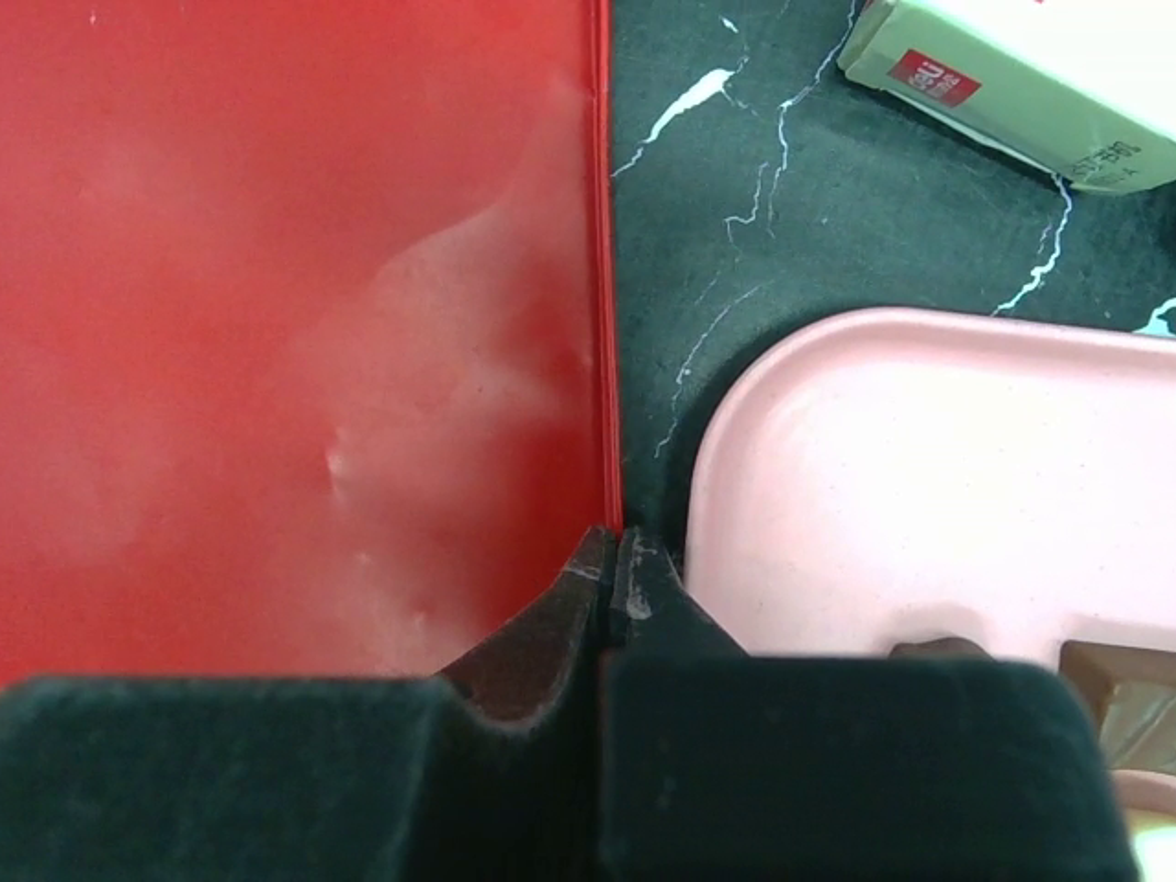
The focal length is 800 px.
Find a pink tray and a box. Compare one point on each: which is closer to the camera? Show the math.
Pink tray: at (1018, 486), depth ≈ 15.2 cm
Box: at (1105, 87), depth ≈ 11.2 cm
Depths: 11.2 < 15.2
Answer: box
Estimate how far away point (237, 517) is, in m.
0.15
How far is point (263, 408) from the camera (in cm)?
14.4
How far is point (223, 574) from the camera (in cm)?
14.7
